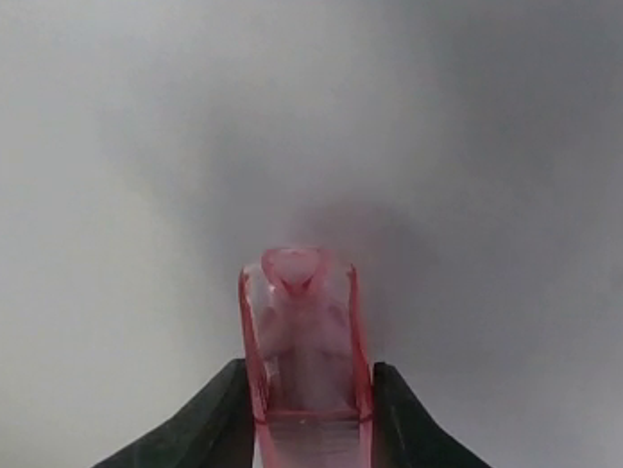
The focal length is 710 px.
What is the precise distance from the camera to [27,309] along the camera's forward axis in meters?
0.15

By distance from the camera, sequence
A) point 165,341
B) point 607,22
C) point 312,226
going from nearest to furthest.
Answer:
point 607,22
point 312,226
point 165,341

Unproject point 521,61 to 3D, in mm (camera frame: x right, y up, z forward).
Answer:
(33, 27, 112)

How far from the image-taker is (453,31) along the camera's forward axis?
11.0cm

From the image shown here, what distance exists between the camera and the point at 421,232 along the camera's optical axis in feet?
0.43

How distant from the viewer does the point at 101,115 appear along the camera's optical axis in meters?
0.12

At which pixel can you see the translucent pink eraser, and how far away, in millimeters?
(312, 346), 134 millimeters

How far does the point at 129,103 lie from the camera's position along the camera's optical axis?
0.402 feet

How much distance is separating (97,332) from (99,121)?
0.05 m

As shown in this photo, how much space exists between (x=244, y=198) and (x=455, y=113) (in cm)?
4.1

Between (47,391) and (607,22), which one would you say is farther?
(47,391)

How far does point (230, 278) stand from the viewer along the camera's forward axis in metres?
0.14

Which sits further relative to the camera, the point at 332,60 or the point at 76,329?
the point at 76,329

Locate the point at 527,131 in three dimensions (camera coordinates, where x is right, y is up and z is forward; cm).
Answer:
(3.6, 1.7, 11.8)

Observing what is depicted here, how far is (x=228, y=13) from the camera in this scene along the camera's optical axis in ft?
0.37

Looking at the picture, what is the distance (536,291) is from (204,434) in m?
0.07

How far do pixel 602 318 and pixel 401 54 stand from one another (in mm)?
70

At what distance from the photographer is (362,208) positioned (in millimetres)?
131
